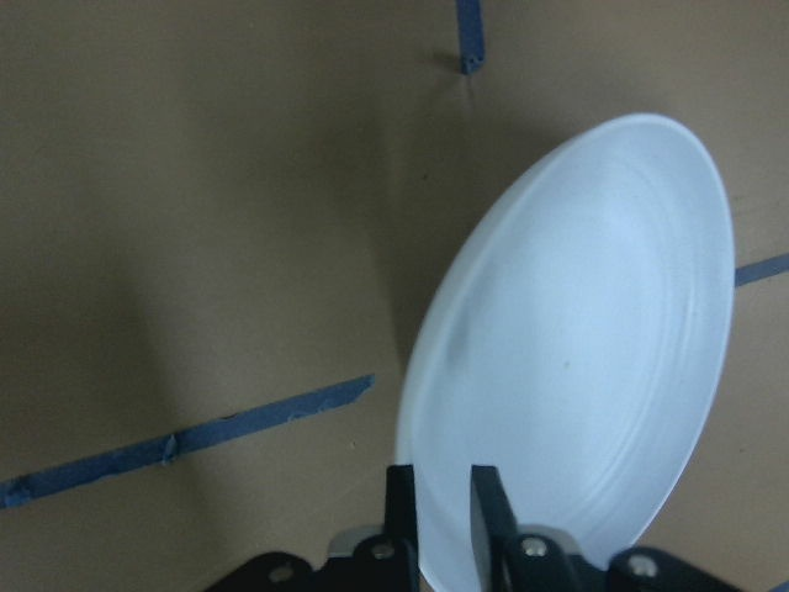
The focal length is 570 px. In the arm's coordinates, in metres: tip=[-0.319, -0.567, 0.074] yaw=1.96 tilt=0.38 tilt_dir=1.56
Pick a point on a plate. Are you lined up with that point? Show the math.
Plate: at (565, 364)
Spot straight below the gripper: (401, 448)
Offset right in the picture ≈ 0.086 m
Offset up in the picture ≈ 0.006 m
Picture right, in the arm's axes = (cos(yaw), sin(yaw)) = (cos(1.96), sin(1.96)) = (-0.379, 0.925)
Picture up, in the arm's axes = (-sin(yaw), cos(yaw)) = (-0.925, -0.379)
Move = offset right × picture right + offset up × picture up = 0.086 × (-0.379, 0.925) + 0.006 × (-0.925, -0.379) = (-0.038, 0.077) m
Goal = tip + move = (-0.319, -0.567) + (-0.038, 0.077) = (-0.357, -0.490) m
Length of the move = √((-0.038)² + 0.077²) = 0.086 m
Lined up (within 0.02 m)? 0.086 ≥ 0.02, so no
